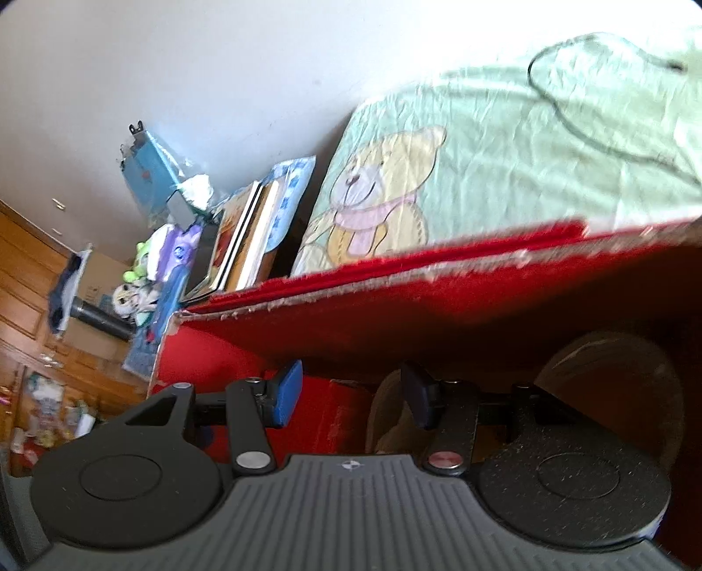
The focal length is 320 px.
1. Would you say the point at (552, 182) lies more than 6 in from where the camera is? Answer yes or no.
Yes
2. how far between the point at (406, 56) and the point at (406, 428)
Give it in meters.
0.401
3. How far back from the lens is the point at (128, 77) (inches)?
15.7
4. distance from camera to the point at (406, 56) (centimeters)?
33.3
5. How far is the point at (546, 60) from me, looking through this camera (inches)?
9.4
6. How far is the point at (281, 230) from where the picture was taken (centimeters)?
41.0
